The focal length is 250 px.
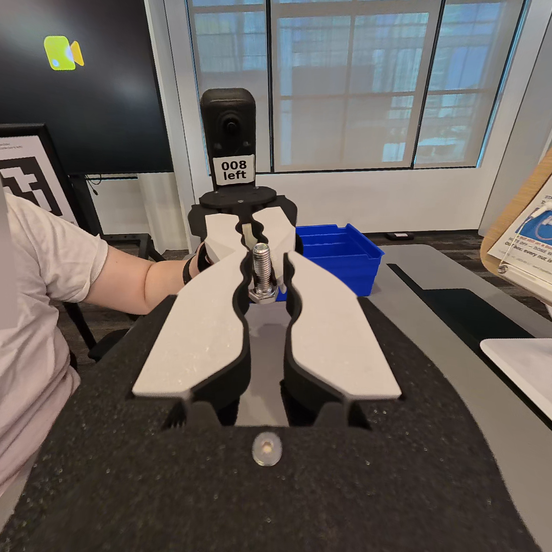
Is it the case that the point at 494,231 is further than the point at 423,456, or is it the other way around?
the point at 494,231

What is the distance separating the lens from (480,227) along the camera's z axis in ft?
10.224

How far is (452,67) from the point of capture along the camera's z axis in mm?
2467

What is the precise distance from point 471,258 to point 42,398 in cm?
311.7

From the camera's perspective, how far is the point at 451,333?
439mm

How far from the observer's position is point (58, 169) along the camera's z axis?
643 mm

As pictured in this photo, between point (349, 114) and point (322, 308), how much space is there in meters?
3.117

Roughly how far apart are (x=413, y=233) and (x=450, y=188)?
59.6cm

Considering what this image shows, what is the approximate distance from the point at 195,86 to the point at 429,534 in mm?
3096

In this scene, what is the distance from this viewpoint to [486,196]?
295.3 cm

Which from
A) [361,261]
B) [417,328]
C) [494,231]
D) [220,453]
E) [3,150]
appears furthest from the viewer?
[3,150]

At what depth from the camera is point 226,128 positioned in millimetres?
212

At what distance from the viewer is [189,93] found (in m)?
2.399

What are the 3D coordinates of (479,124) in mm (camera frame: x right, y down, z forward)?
(2120, -1585, 2688)

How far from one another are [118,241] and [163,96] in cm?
133.9

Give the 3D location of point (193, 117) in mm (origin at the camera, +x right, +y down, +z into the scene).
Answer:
(-835, -1593, 2491)

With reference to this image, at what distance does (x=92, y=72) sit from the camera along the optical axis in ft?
4.146

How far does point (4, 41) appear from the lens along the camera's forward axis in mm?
1173

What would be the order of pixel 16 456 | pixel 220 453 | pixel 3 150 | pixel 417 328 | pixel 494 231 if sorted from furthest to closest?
1. pixel 3 150
2. pixel 417 328
3. pixel 494 231
4. pixel 16 456
5. pixel 220 453

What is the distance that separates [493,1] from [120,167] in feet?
11.314

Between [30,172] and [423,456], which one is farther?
[30,172]

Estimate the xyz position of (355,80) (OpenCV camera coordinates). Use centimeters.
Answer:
(77.9, -192.2, 248.7)

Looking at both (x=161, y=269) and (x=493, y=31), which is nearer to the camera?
(x=161, y=269)
